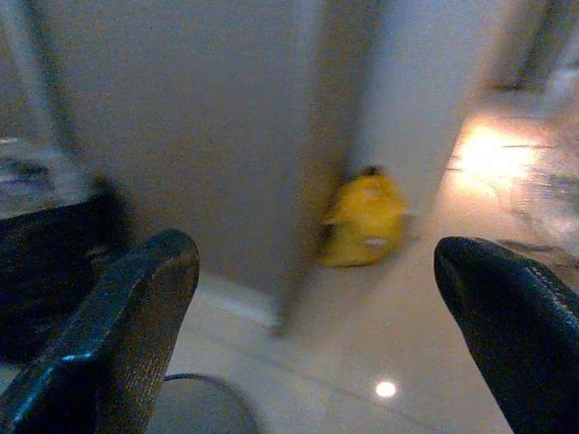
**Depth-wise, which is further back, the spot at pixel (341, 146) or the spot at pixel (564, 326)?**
spot at pixel (341, 146)

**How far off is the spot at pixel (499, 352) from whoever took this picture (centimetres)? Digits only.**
8

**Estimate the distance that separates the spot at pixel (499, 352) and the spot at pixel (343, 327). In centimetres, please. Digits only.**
92

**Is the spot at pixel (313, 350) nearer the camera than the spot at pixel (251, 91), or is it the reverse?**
spot at pixel (251, 91)

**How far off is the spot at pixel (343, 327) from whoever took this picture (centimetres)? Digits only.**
95

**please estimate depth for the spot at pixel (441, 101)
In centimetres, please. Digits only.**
101

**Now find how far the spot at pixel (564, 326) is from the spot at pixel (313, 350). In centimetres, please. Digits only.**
89

